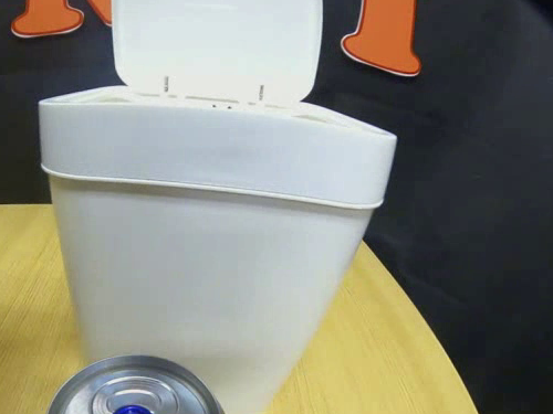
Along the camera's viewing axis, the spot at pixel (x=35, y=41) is 42 centimetres out.
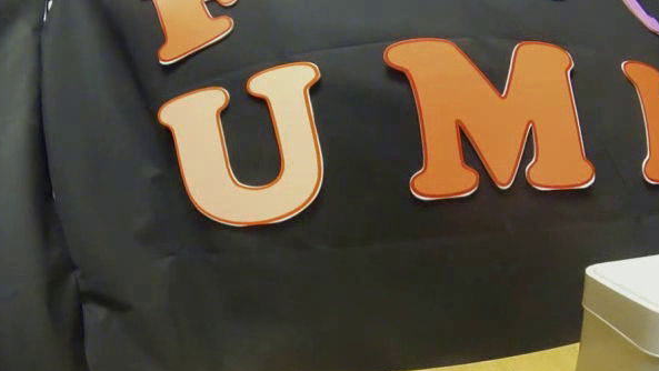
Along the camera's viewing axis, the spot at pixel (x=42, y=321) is 49 centimetres out.
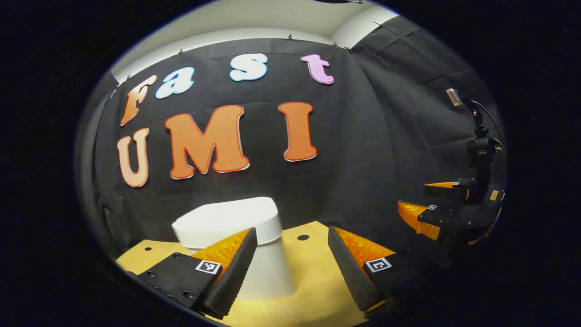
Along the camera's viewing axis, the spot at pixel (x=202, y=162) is 52 centimetres out.
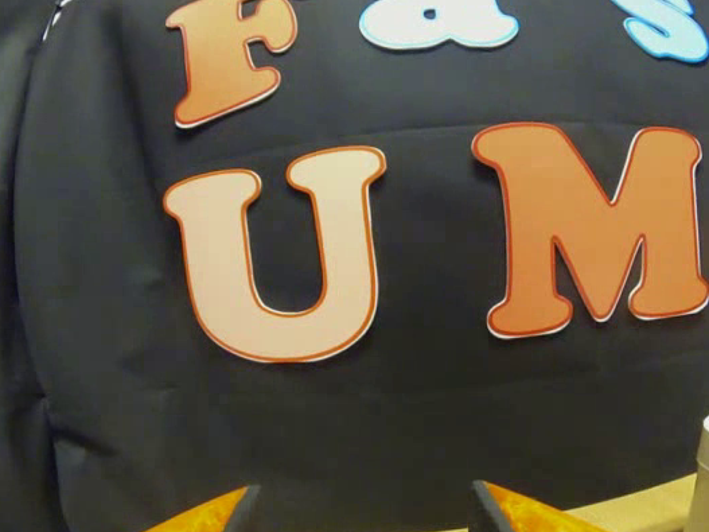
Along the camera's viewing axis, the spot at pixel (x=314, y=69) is 56 centimetres out.
